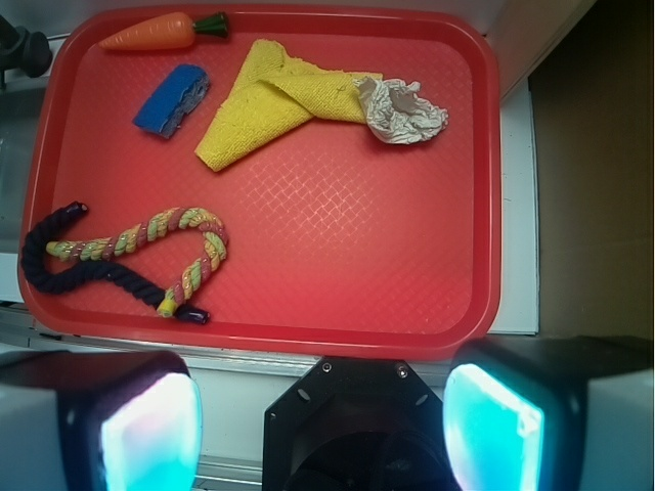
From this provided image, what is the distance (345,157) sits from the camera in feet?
0.99

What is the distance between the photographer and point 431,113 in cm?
28.2

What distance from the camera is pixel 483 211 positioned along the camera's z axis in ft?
0.94

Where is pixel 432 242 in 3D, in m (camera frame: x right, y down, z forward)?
(0.105, -0.007, 0.292)

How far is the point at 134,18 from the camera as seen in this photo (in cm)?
30.8

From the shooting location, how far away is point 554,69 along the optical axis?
26.9 centimetres

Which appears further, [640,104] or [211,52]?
[211,52]

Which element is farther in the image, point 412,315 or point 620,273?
point 412,315

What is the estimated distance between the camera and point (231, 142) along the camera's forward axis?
0.29 metres

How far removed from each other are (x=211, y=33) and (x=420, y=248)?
27.5 cm

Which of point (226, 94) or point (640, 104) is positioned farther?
point (226, 94)

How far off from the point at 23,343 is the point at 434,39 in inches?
19.41

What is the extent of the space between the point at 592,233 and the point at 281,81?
0.893 feet

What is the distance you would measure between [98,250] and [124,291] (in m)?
0.04

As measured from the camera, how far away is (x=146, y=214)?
30.0 cm

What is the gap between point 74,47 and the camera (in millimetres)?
309

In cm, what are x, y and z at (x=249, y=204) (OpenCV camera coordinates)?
(-5.5, -4.1, 29.9)

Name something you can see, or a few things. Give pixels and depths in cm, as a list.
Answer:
- blue sponge [172,99]: 28.7 cm
